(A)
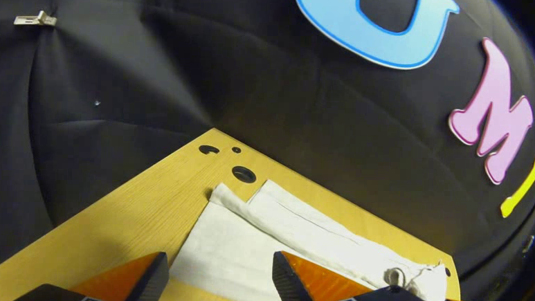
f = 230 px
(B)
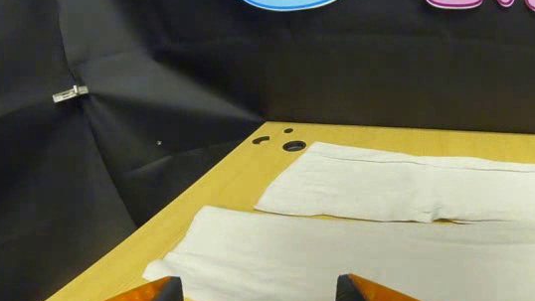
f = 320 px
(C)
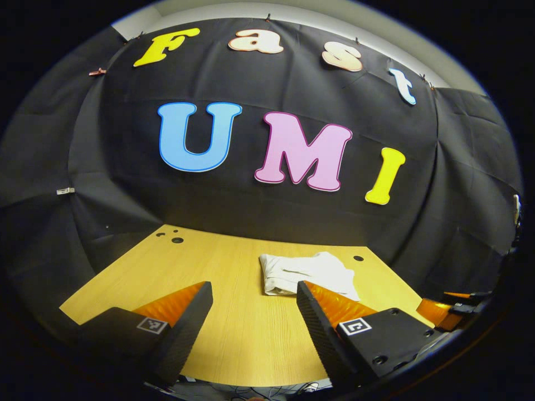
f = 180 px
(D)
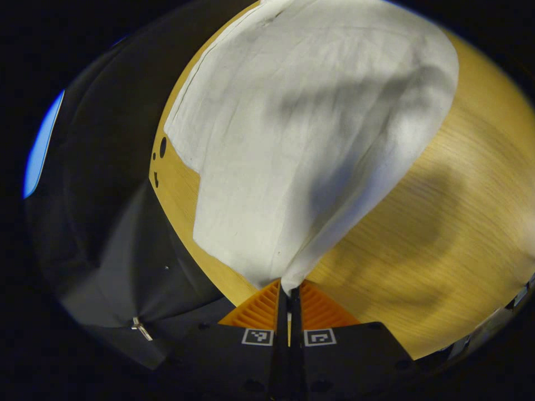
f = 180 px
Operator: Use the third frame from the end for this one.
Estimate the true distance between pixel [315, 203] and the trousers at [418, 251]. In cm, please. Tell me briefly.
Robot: Approximately 18.2 cm.
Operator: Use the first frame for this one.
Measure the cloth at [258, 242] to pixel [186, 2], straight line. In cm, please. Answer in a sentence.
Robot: They're about 53.8 cm apart.
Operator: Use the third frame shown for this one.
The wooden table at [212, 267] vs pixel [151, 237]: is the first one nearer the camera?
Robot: yep
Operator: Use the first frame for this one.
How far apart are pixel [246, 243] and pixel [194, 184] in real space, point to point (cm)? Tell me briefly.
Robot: Best guess: 14.5 cm.
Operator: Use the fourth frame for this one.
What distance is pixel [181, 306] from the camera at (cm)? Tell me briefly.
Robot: Maybe 38.6 cm.
